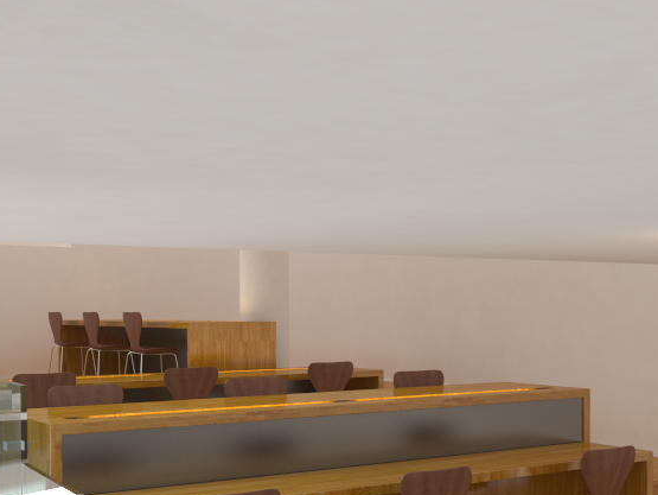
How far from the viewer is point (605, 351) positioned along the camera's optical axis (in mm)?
7879

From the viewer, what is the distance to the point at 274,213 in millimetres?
1778

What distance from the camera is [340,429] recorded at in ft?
17.0

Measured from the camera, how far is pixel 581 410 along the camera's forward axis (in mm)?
6075

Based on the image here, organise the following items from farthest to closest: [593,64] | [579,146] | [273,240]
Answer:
[273,240], [579,146], [593,64]

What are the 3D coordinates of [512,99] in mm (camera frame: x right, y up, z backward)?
(142, 114, -815)

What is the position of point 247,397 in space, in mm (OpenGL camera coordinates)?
(-444, -812, -5715)

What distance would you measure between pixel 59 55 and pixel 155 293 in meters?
11.5

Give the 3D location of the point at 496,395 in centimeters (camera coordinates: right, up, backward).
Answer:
(92, -82, -572)

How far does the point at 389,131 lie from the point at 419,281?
902 cm

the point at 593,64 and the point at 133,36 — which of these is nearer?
the point at 133,36

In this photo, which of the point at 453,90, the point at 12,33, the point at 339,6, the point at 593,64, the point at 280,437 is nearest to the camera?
the point at 339,6

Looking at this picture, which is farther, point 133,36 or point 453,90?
point 453,90

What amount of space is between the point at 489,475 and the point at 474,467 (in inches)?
5.8

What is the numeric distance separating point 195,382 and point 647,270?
335 cm

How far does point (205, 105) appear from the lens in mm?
852

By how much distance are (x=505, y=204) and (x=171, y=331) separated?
29.3 feet

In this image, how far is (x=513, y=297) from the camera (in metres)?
8.79

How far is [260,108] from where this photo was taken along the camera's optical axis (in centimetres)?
87

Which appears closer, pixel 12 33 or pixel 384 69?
pixel 12 33

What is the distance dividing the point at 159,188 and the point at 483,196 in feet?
1.48

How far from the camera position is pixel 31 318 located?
11.3 m

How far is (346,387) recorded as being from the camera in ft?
28.1
